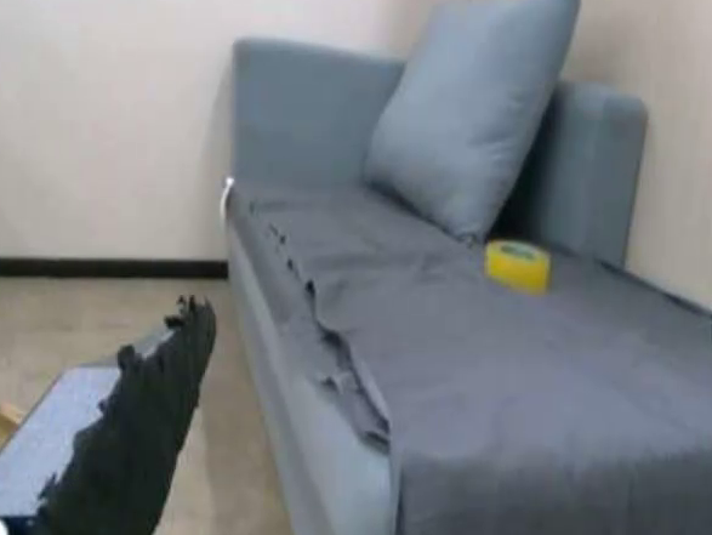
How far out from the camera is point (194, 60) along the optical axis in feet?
6.009

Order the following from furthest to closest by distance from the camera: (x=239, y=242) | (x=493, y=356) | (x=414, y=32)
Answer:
(x=414, y=32)
(x=239, y=242)
(x=493, y=356)

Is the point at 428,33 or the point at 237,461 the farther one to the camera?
the point at 428,33

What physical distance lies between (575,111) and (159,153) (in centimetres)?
121.6

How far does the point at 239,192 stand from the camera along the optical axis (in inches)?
56.84

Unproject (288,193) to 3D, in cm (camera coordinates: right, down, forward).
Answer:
(-16.1, -13.3, 147.1)

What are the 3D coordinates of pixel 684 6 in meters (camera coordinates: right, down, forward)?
(0.663, -0.395, 1.155)

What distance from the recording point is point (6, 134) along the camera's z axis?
1731 millimetres

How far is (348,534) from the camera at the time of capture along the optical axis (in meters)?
0.568

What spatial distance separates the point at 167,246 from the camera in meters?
1.910

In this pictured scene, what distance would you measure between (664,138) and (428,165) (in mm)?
512

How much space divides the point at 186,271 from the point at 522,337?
4.455ft

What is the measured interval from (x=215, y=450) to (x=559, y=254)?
770 millimetres

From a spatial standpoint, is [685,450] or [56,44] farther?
[56,44]

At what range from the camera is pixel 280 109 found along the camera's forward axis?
69.51 inches

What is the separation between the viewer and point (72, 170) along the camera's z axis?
179.3 centimetres

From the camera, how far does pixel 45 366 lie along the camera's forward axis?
1.359 metres

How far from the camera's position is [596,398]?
675 millimetres

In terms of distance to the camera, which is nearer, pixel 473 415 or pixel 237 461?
pixel 473 415

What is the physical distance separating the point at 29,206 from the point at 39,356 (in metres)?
0.515

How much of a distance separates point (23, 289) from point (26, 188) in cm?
21.6

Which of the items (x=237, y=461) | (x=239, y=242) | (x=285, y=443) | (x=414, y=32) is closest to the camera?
(x=285, y=443)

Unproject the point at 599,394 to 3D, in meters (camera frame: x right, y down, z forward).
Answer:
(0.299, 0.117, 0.690)
